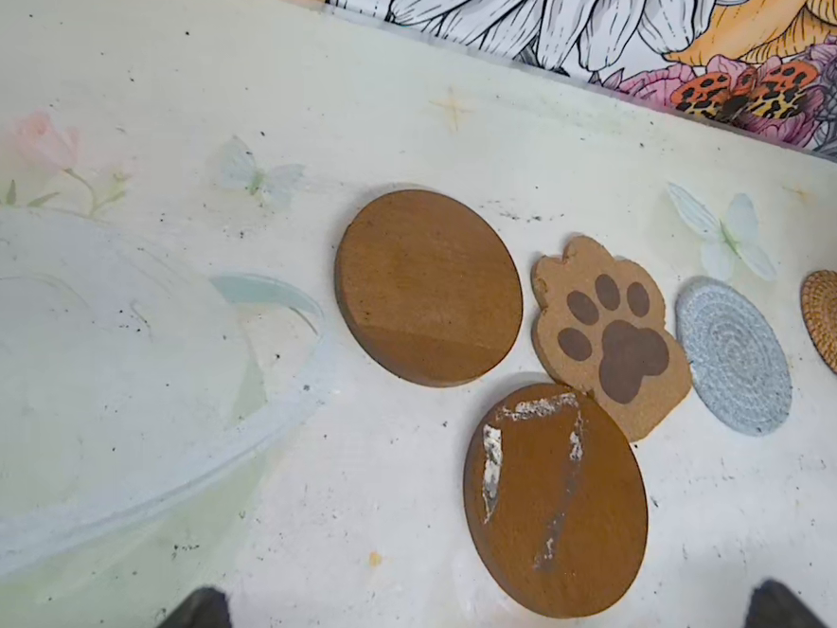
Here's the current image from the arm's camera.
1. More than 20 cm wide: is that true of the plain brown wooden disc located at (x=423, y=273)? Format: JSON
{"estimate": false}
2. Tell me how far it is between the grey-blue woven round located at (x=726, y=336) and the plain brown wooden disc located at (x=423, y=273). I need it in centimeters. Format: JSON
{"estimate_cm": 23.9}
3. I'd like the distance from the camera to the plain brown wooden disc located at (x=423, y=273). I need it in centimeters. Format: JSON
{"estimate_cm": 35.3}
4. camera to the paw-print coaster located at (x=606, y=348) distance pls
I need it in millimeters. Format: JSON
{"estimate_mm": 402}
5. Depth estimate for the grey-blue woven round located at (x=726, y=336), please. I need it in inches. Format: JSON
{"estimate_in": 18.2}
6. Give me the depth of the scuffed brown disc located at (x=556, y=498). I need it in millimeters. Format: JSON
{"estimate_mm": 330}
